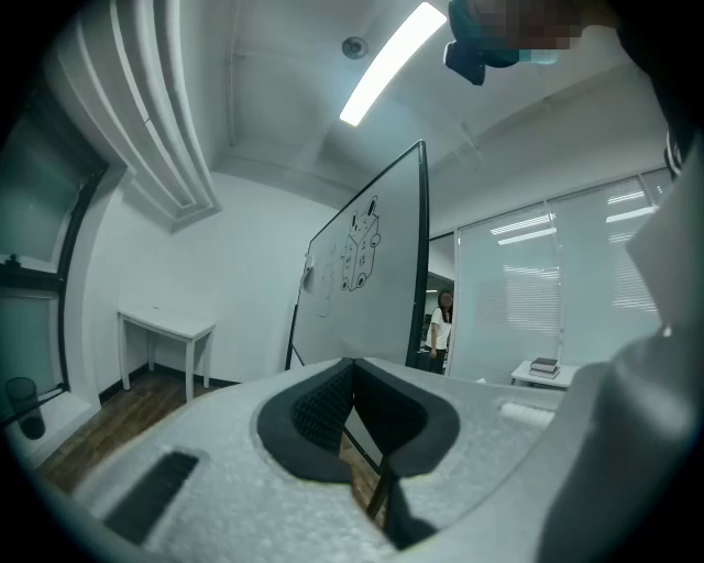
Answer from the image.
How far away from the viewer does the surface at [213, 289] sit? 148.9 centimetres
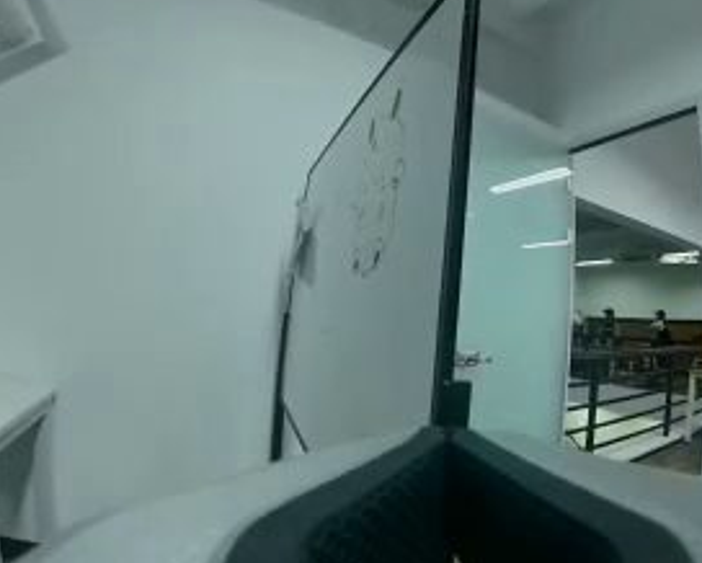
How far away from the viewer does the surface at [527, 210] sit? 197.0 centimetres
